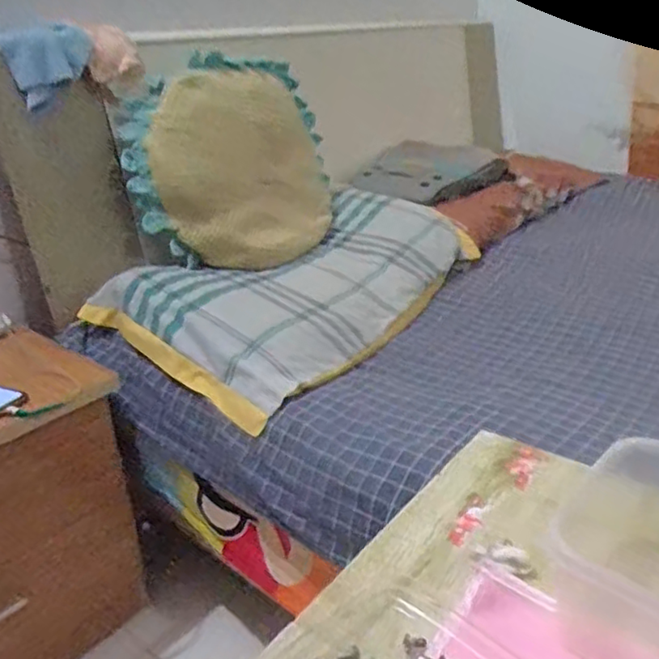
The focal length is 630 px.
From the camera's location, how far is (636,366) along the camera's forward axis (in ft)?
3.120

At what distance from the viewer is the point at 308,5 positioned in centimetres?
200.1

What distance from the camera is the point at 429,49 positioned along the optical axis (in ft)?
6.200

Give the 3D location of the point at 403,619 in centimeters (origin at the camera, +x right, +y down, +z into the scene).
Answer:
(5.1, 20.0, 43.6)

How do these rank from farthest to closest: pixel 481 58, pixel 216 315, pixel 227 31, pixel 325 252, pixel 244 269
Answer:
1. pixel 481 58
2. pixel 227 31
3. pixel 325 252
4. pixel 244 269
5. pixel 216 315

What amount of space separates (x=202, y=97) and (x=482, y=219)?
0.671 meters

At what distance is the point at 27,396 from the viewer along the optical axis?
2.755 ft

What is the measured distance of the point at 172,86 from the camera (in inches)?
52.90

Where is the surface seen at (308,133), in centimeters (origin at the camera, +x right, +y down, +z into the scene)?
(-4.8, -44.3, 142.3)

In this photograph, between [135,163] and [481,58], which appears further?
[481,58]

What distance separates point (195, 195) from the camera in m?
1.097

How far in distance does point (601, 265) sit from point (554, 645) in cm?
100.7

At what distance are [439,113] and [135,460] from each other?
1.517 metres

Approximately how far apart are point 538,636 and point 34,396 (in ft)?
2.283

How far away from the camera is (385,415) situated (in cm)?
81.4

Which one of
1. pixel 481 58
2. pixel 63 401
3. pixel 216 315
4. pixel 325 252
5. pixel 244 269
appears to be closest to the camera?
pixel 63 401

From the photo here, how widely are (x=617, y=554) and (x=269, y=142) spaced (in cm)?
106.0

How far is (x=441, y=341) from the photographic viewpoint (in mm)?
1038

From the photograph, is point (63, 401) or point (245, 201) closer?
point (63, 401)

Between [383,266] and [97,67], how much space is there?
854 millimetres

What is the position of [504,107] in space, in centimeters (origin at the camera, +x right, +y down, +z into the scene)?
(65.9, -83.5, 237.1)

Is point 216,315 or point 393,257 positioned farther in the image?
point 393,257

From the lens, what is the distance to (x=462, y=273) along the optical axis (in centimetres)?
125.3
